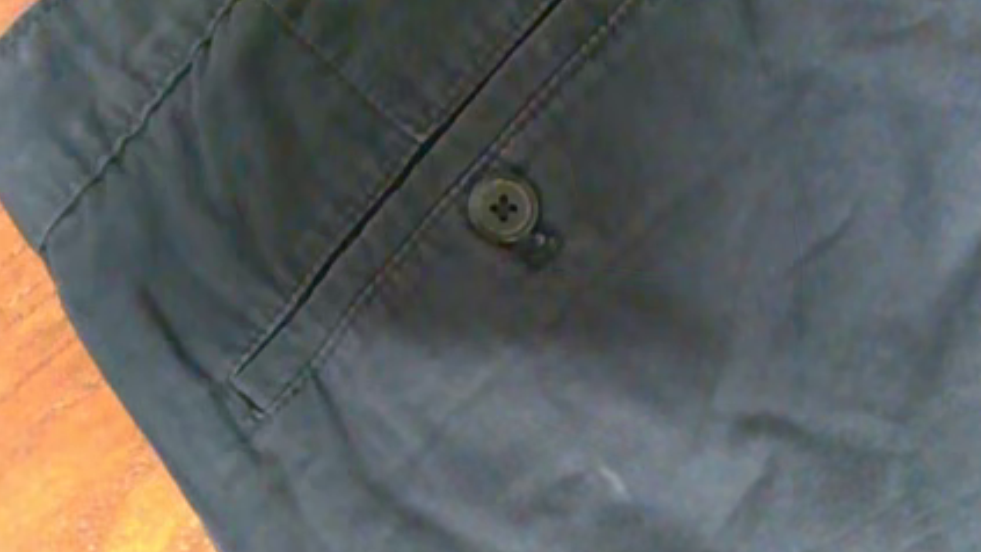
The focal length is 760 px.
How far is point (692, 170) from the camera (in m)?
0.160
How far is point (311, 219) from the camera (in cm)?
16.8
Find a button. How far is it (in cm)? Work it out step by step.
Location: (504, 198)
Endpoints: (469, 209), (539, 209)
Apparent size = 539 - 469 = 70 px
Real size: about 1.5 cm
Distance from the camera = focal length * real size / apparent size = 760 * 1.5 / 70 = 16.3 cm
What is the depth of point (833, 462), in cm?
15.9
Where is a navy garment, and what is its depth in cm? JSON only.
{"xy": [571, 458], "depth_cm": 16.6}
